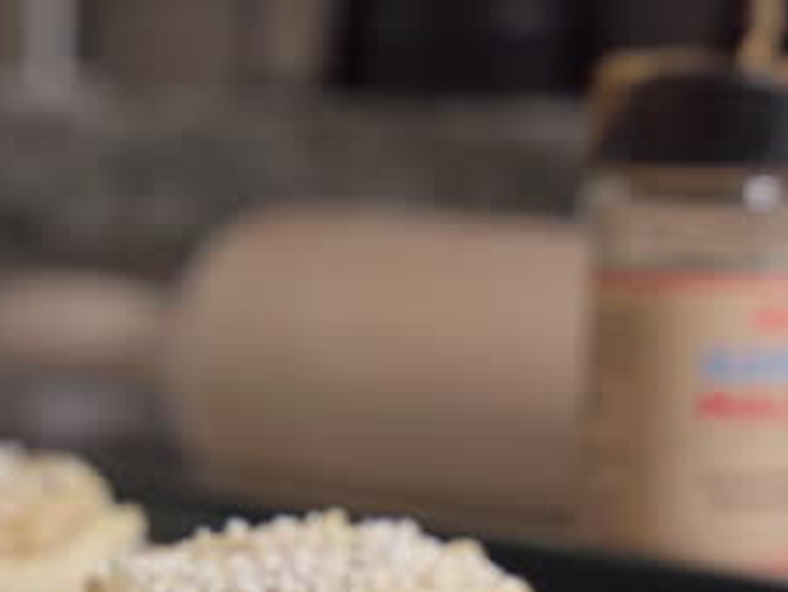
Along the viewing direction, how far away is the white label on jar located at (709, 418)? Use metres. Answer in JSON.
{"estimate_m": 0.644}
